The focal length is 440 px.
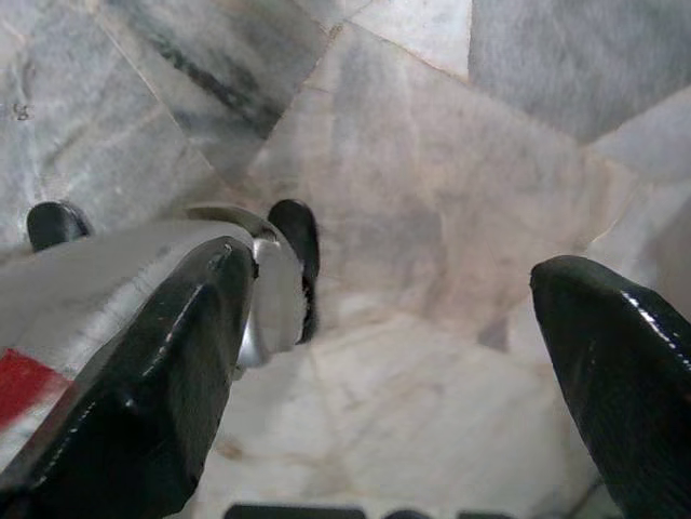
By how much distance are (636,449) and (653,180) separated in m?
0.71

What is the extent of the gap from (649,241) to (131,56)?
77.6 cm

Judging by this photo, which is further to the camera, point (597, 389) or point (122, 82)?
point (122, 82)

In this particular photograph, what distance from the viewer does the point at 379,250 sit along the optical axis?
2.040 feet

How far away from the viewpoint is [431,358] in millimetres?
657

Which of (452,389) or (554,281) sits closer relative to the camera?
(554,281)

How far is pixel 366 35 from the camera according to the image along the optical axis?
0.57 metres

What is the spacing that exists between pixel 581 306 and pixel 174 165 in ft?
1.91

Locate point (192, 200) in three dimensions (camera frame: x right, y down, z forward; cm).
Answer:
(-20.4, -7.5, 58.8)

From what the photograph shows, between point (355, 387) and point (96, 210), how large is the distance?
1.451 ft

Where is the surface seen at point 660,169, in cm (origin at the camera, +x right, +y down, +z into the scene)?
(46.5, -12.7, 63.1)

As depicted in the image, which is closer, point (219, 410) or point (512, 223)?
point (219, 410)

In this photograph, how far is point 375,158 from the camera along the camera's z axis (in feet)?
1.96

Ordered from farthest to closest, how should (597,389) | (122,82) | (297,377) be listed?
(297,377), (122,82), (597,389)

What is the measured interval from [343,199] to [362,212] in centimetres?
3.2

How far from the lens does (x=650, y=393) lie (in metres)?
0.06

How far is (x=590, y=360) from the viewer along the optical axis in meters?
0.08

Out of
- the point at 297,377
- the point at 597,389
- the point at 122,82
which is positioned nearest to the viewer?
the point at 597,389

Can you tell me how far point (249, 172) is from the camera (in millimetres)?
588

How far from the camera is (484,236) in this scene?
2.060 ft

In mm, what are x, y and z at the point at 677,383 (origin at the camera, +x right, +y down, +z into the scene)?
(47, 18, 60)

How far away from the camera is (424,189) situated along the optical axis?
61.0cm

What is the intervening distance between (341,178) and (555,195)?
0.31 metres
